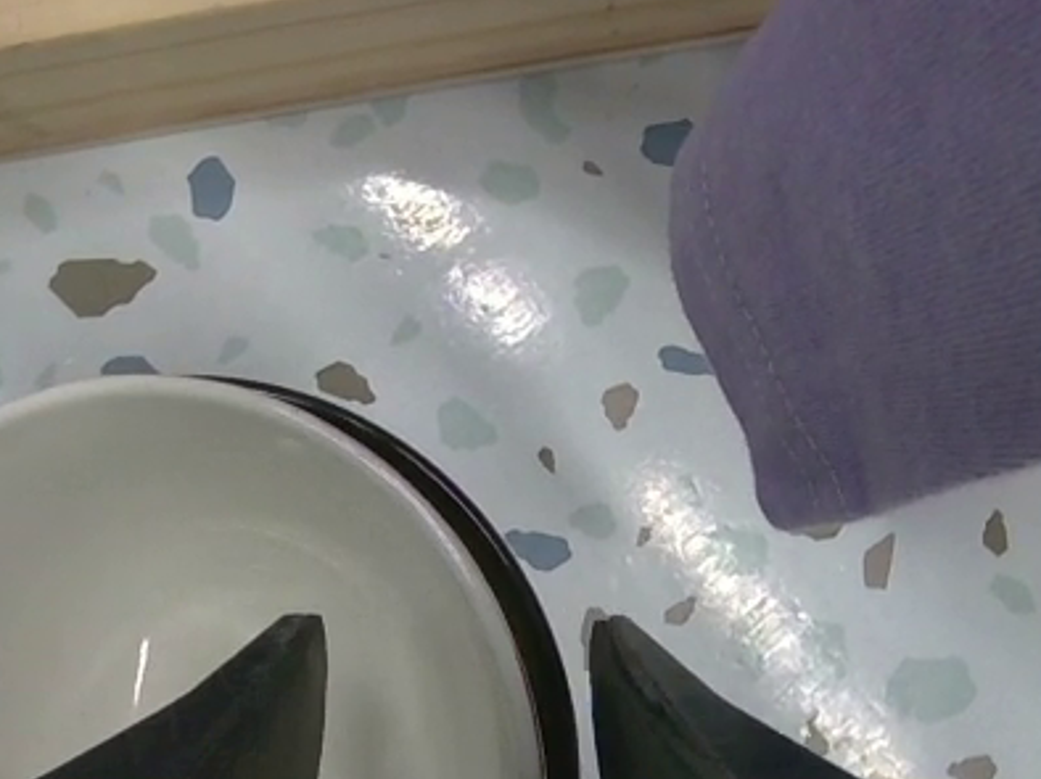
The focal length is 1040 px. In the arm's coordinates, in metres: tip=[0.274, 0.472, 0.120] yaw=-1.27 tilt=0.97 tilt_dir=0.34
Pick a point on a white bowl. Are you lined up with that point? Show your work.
White bowl: at (91, 542)
Spot straight below the gripper: (455, 641)
Offset right in the image ≈ -0.064 m
Offset up in the image ≈ 0.016 m
Image right, in the arm's axes = (cos(yaw), sin(yaw)) = (cos(-1.27), sin(-1.27)) = (0.296, -0.955)
Image up, in the arm's axes = (-sin(yaw), cos(yaw)) = (0.955, 0.296)
Move = offset right × image right + offset up × image up = -0.064 × (0.296, -0.955) + 0.016 × (0.955, 0.296) = (-0.004, 0.066) m
New position = tip + move = (0.274, 0.472) + (-0.004, 0.066) = (0.270, 0.538) m
Distance to move = √((-0.004)² + 0.066²) = 0.066 m
Lined up (within 0.02 m)? 0.066 ≥ 0.02, so no
